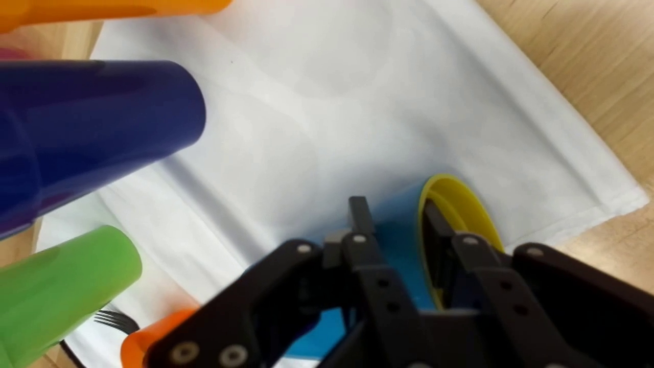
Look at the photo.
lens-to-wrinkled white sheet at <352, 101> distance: 8.9 inches
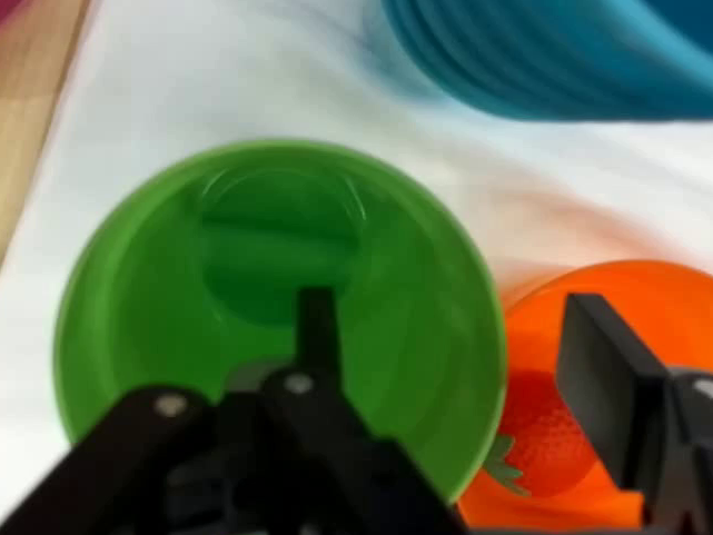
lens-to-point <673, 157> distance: 12.5 inches
